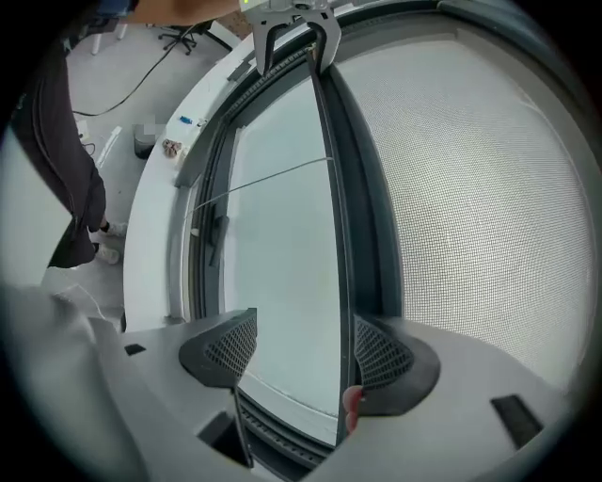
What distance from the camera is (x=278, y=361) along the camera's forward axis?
0.705ft

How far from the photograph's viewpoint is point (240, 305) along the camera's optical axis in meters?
0.292

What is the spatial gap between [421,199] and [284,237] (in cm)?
20.4

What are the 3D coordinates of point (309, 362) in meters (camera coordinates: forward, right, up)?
(0.182, 0.011, -0.190)

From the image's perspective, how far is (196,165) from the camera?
0.597m

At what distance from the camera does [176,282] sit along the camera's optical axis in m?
0.680

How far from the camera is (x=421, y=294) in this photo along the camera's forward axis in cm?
12.2

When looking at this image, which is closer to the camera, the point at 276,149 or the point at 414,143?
the point at 414,143

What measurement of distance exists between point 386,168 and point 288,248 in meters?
0.185

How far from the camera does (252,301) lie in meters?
0.270

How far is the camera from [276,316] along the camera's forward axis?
0.230 meters

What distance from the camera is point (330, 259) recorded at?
0.188m

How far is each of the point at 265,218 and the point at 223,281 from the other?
0.213 metres

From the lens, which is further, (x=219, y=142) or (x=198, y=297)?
(x=219, y=142)

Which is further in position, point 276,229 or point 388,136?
point 276,229

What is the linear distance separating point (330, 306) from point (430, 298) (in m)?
0.121

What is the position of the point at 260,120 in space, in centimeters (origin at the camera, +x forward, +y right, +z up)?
(35.4, -13.4, 37.9)
